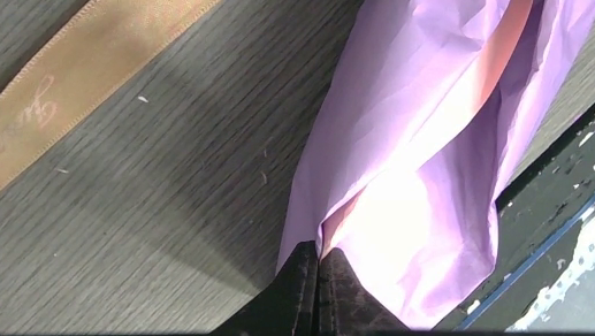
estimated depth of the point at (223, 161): 7.4 in
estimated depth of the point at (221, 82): 6.8 in
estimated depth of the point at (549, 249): 12.2 in
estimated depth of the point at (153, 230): 7.4 in
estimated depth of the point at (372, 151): 5.0 in
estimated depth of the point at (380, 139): 5.0 in
